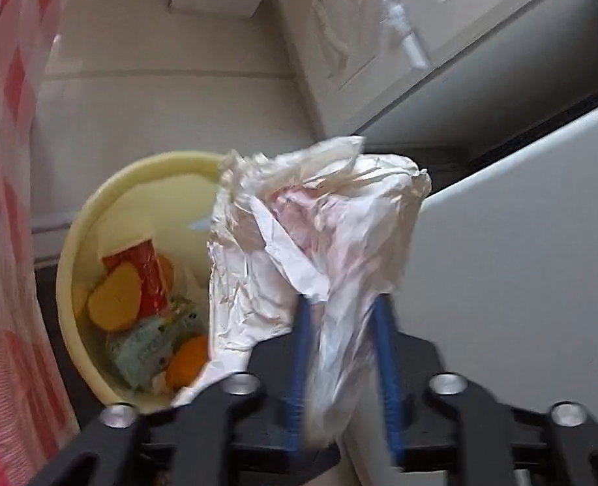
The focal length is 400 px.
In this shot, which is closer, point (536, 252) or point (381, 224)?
point (381, 224)

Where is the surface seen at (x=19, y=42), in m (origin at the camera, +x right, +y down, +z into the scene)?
(-0.230, -0.150, 0.233)

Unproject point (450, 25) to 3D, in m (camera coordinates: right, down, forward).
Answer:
(0.171, -0.249, 0.391)

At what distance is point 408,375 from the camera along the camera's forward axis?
81 millimetres

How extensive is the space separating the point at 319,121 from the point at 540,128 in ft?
1.781

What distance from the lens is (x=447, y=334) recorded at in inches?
12.83

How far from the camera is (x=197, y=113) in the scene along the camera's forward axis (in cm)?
60.8

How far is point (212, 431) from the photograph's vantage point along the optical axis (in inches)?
2.63

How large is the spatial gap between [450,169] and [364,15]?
52.4 cm

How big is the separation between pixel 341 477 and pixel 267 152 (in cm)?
54.9

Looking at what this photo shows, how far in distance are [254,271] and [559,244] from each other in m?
0.211

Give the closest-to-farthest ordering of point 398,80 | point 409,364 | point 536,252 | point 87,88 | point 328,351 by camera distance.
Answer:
point 409,364
point 328,351
point 536,252
point 398,80
point 87,88

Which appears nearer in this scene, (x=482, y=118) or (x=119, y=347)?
(x=119, y=347)

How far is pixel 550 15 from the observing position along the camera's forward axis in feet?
1.091

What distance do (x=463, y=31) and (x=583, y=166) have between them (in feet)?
0.862

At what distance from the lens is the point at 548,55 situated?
430 millimetres

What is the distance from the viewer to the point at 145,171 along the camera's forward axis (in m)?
0.279

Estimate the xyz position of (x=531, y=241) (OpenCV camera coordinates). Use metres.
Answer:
(0.159, 0.002, 0.245)

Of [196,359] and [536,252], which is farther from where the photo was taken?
[196,359]

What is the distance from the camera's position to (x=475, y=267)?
28.7 centimetres

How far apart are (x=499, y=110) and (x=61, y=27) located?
2.599 feet

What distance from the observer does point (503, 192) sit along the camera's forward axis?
0.835 ft

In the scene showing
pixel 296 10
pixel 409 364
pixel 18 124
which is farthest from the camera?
pixel 296 10
